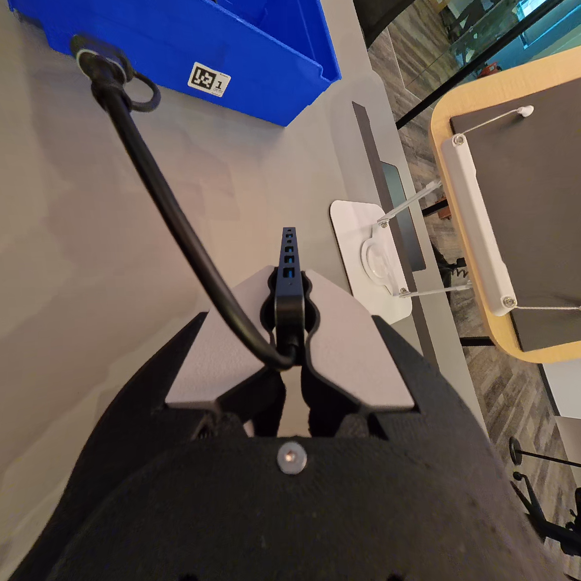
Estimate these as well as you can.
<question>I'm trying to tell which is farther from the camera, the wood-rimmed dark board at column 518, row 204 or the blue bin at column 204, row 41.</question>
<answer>The wood-rimmed dark board</answer>
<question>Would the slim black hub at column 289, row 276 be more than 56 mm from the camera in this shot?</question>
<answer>Yes</answer>
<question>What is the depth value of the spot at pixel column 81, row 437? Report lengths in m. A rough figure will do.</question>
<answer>0.18 m</answer>
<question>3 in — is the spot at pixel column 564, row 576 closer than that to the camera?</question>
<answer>Yes</answer>
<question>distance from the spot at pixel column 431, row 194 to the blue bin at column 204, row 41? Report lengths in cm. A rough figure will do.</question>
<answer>288 cm</answer>
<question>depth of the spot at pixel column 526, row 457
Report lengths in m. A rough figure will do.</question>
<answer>2.55 m</answer>
